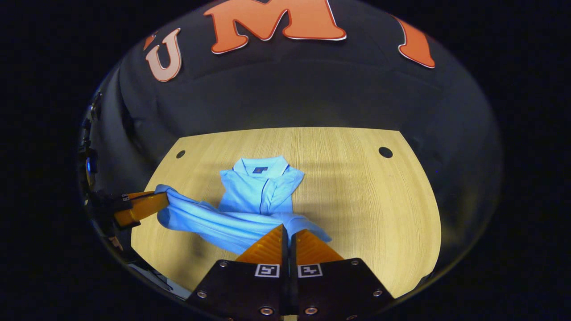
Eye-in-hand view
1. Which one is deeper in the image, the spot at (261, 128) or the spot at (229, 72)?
the spot at (261, 128)
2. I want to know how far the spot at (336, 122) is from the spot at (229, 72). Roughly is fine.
0.43 m
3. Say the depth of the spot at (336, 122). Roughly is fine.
0.51 m
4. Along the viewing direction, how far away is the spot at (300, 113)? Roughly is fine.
0.49 m
